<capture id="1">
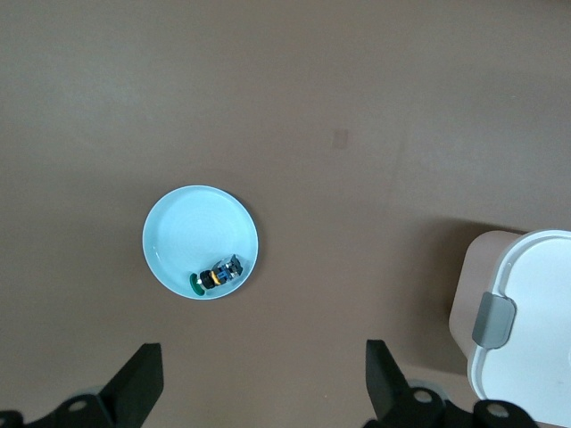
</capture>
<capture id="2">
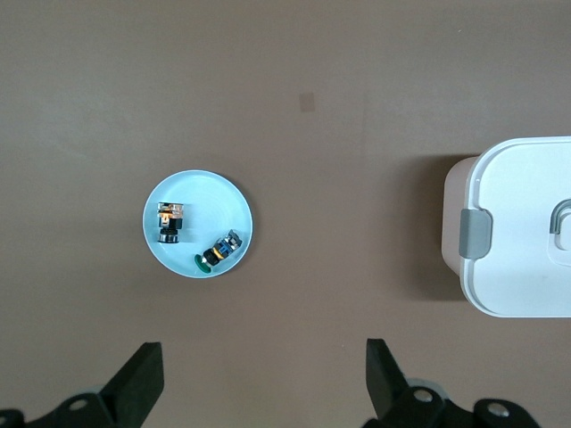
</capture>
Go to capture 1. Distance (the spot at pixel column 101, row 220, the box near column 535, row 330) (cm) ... 63.4
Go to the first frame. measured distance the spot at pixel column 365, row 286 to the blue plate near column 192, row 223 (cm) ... 29.9
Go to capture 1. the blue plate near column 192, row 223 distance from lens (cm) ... 56.1
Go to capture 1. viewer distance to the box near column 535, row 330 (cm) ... 40.1
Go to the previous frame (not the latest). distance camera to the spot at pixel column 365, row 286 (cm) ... 56.5
